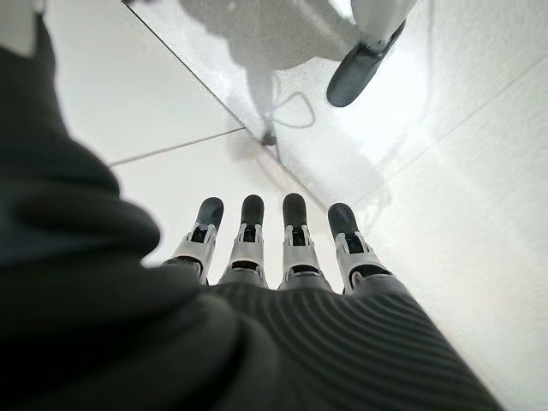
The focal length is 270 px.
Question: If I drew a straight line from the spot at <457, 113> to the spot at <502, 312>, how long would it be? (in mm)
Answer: 406 millimetres

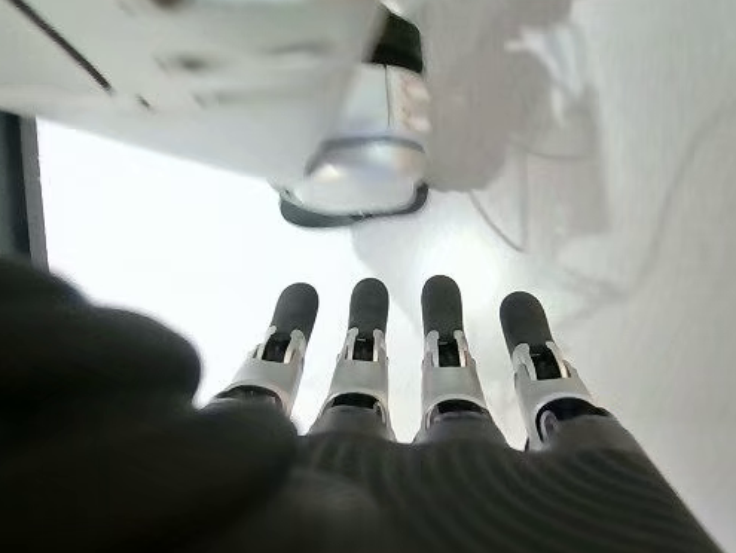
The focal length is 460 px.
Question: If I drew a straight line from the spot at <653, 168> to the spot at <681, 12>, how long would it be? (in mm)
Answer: 114 millimetres

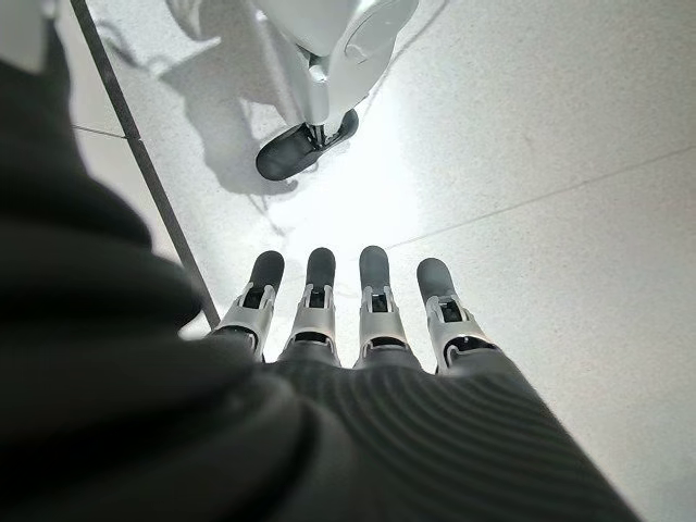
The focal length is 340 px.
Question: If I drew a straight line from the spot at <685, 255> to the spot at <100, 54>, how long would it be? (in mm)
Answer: 988 millimetres

